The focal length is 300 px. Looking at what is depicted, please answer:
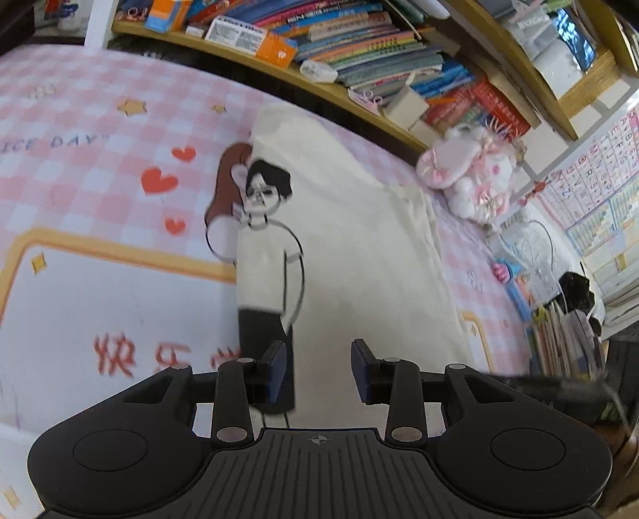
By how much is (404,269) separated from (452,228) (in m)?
0.232

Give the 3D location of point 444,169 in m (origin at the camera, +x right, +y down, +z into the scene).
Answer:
(0.216, -0.185, 0.467)

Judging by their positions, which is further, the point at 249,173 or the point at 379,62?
the point at 379,62

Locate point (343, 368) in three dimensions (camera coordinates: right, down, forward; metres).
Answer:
(0.017, 0.068, 0.211)

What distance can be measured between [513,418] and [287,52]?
19.58 inches

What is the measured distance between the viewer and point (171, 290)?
0.180m

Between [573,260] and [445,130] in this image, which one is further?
[573,260]

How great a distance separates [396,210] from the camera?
0.352 m

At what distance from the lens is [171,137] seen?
245 millimetres

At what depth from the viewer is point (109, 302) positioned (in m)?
0.152

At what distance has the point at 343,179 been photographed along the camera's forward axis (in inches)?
12.49

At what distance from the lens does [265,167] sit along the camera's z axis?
246 millimetres

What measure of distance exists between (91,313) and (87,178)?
118 millimetres

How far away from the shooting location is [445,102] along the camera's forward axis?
48.2cm

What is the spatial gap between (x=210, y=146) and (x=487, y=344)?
41.8 centimetres

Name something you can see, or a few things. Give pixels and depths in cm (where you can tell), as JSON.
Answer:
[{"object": "pink checked table cover", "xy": [80, 131]}, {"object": "cream T-shirt", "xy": [359, 247], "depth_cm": 27.9}]

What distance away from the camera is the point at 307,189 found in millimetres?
272

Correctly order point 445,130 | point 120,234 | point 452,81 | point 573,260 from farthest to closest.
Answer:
point 573,260, point 445,130, point 452,81, point 120,234
